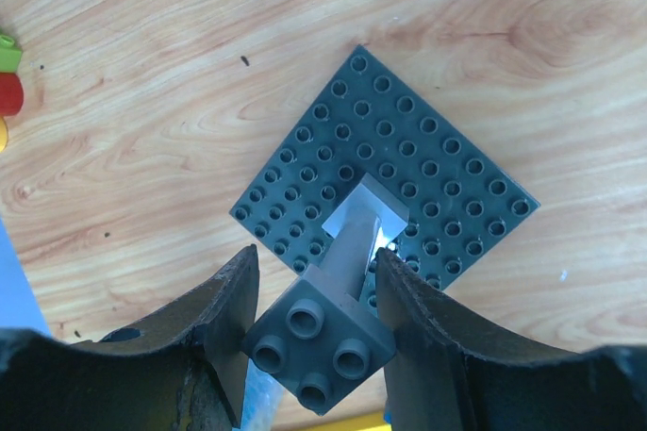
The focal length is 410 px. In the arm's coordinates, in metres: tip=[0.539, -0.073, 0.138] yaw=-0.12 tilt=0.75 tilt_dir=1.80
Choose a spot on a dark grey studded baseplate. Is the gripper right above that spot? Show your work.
Dark grey studded baseplate: pixel (369, 129)
Going straight down, the gripper lands at: (318, 256)
Error right in the image: about -0.002 m
Error up in the image: about 0.045 m
Image right, in the arm's axes = (cos(yaw), sin(yaw)) = (cos(-0.12), sin(-0.12)) = (0.993, -0.120)
Image up, in the arm's axes = (-sin(yaw), cos(yaw)) = (0.120, 0.993)
Move = error right * image right + error up * image up = -0.002 * (0.993, -0.120) + 0.045 * (0.120, 0.993) = (0.003, 0.045) m
New position = tip + move = (0.539, -0.073) + (0.003, 0.045) = (0.542, -0.028) m
Length of the move = sqrt(0.003^2 + 0.045^2) = 0.045 m
Lined up (within 0.02 m)? 0.045 >= 0.02, so no
